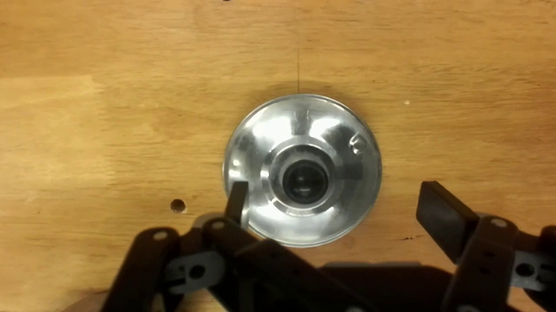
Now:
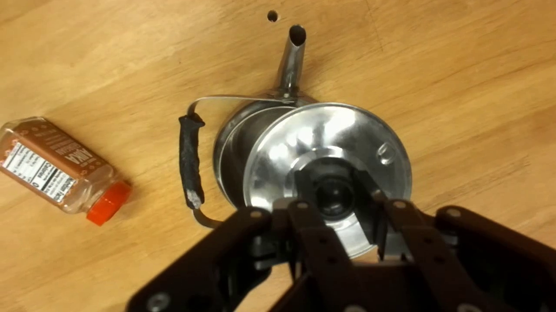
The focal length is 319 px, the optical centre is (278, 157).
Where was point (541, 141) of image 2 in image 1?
out of view
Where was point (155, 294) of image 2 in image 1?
on the gripper
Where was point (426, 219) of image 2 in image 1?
on the gripper
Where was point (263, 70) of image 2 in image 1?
hidden
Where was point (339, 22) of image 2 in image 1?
hidden
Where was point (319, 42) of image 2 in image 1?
hidden
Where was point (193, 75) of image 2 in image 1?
[52, 233]
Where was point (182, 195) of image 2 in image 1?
out of view
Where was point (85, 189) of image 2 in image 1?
out of view
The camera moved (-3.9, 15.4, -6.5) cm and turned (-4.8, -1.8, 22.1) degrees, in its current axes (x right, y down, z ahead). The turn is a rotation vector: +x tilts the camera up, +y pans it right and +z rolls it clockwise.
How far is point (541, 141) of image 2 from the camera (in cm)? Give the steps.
In image 1: out of view, so can't triangulate
Estimated depth ≈ 30.9 cm
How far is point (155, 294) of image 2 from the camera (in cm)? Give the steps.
In image 1: it moves with the camera, so can't triangulate
Estimated depth ≈ 8.1 cm
